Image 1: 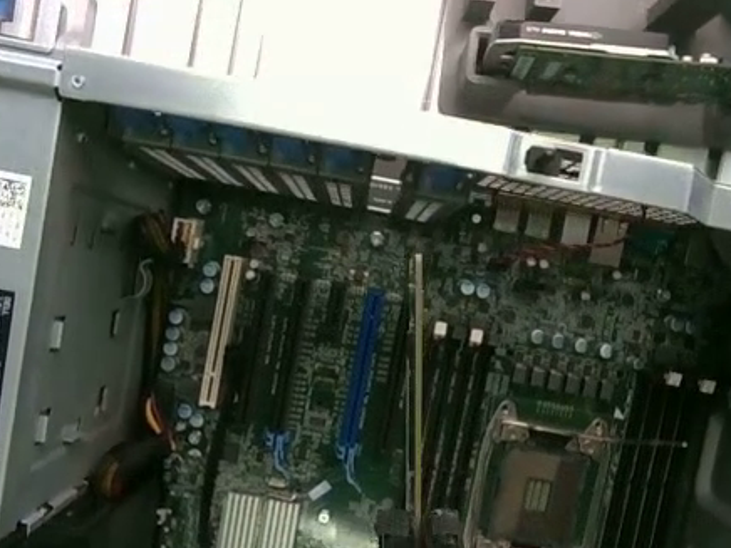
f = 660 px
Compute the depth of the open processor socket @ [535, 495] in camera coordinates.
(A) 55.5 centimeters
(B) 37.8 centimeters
B
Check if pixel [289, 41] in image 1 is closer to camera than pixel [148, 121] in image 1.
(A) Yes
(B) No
B
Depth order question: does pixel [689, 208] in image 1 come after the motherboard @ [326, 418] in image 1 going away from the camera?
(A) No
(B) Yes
A
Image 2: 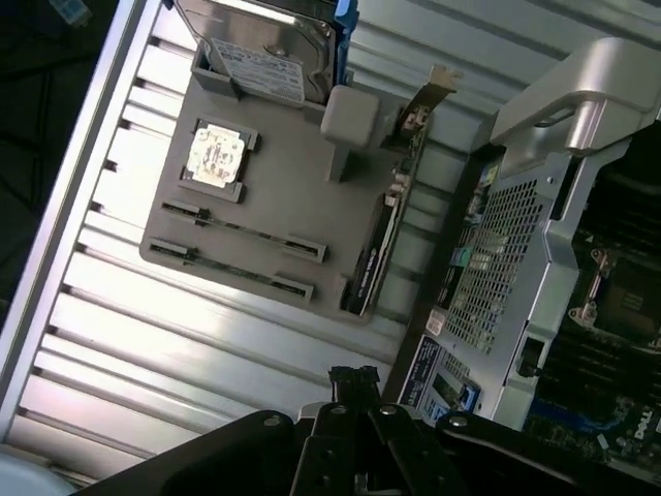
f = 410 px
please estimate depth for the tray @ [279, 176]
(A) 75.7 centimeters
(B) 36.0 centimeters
B
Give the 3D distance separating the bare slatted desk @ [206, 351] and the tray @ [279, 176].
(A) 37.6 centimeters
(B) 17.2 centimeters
B
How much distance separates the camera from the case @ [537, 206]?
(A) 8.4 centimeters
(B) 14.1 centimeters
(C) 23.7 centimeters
C
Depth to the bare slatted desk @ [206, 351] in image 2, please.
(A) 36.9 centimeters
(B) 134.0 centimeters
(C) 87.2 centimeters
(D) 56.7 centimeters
A
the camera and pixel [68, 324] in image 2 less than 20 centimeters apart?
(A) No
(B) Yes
A
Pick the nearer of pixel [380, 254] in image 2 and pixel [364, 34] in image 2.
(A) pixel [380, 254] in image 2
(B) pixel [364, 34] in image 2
A
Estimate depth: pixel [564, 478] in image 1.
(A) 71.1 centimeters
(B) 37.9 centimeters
B
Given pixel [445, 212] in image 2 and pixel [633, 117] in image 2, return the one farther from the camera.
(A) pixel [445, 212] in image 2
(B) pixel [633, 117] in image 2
A
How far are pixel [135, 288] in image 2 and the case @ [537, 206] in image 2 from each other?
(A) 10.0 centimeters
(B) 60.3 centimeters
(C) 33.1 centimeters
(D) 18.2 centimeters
C
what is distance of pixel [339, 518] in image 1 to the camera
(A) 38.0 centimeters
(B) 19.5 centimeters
A
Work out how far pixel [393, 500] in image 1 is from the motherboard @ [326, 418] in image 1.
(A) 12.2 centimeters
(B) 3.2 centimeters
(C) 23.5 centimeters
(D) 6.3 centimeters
D
